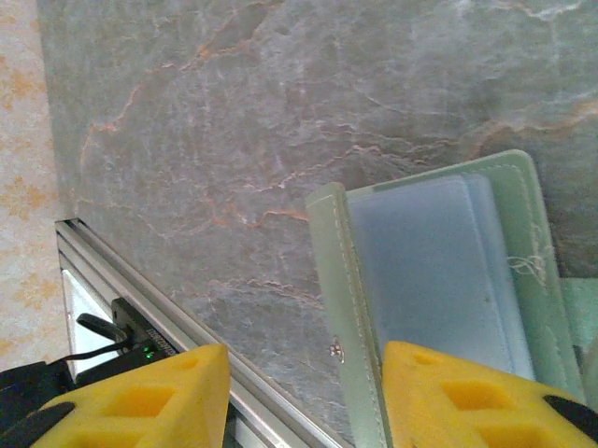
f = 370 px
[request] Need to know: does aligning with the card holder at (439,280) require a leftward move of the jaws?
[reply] no
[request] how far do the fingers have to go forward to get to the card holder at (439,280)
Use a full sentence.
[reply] The remaining forward travel before the fingers are even with the card holder at (439,280) is 3.8 centimeters.
